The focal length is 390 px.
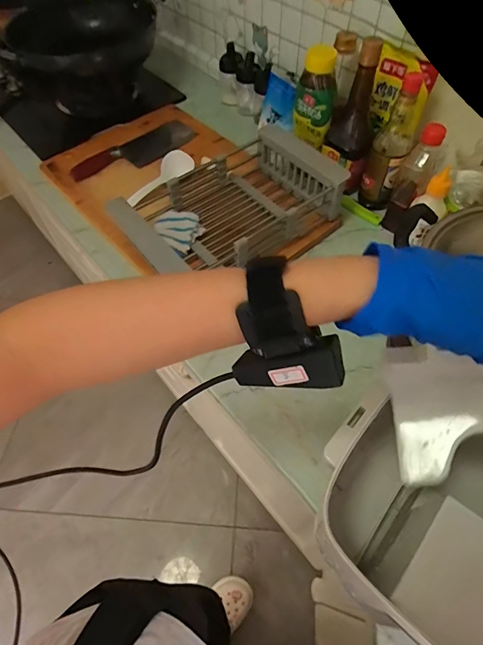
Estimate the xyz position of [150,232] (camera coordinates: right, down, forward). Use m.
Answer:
(-0.170, -0.167, 0.727)

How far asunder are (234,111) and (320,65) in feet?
1.493

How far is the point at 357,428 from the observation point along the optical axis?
0.371 metres

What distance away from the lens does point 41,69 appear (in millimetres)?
825

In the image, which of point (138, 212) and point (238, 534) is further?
point (238, 534)

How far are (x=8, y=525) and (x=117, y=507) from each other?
33.2 cm

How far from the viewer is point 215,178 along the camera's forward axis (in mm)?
733

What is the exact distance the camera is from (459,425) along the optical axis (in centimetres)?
34.9

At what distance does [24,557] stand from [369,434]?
1.215 meters

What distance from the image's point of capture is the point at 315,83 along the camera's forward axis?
2.241 ft

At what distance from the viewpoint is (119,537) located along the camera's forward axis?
1.234 m

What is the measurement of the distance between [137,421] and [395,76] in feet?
4.123

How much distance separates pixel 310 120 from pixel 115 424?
1165 millimetres

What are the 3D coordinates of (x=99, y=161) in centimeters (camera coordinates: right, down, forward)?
(-30.2, -34.2, 82.7)

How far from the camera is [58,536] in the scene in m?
1.226

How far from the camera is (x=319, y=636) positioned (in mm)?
953

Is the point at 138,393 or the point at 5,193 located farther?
the point at 5,193

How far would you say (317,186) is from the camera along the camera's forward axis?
71.7cm

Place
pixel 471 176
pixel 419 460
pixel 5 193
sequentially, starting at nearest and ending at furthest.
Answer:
1. pixel 419 460
2. pixel 471 176
3. pixel 5 193

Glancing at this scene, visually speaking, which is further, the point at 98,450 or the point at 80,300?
the point at 98,450

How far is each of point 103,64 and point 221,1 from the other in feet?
0.993

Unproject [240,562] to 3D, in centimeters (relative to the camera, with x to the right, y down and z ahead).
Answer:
(-0.4, 71.6, 116.5)

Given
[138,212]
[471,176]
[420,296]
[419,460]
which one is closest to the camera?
[420,296]
